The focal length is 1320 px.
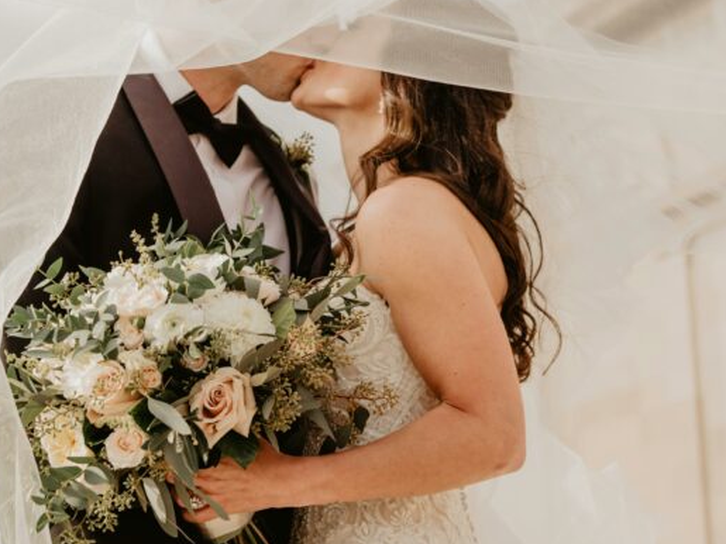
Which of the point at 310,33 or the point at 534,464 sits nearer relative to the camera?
the point at 310,33

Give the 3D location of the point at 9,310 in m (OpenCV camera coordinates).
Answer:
(-0.68, 0.07, 2.54)

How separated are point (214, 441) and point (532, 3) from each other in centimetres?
140

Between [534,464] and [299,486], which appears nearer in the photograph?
[299,486]

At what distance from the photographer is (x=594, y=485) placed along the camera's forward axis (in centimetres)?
409

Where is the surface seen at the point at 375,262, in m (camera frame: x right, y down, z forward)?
(0.03, -0.02, 2.83)

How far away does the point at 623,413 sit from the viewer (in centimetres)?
1568

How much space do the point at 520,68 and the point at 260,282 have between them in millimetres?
975

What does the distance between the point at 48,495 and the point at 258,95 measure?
1.47 m

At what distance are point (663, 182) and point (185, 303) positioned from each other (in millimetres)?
1753

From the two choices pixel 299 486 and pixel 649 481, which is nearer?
pixel 299 486

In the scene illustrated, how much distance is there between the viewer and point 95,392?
2425 millimetres

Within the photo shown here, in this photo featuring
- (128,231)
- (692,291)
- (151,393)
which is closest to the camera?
(151,393)

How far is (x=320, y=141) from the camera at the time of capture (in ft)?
12.1

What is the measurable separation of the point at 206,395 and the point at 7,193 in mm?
591

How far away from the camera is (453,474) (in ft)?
8.91

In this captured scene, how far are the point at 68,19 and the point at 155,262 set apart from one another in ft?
1.80

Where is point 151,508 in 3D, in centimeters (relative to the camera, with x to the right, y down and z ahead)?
(-42, 46, 262)

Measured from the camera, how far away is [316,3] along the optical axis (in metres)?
2.80

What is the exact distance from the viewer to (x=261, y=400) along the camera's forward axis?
256 centimetres

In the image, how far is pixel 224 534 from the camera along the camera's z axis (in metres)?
2.71

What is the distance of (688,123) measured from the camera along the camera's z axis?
346cm

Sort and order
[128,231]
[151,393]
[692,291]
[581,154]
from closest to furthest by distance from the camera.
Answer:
1. [151,393]
2. [128,231]
3. [581,154]
4. [692,291]
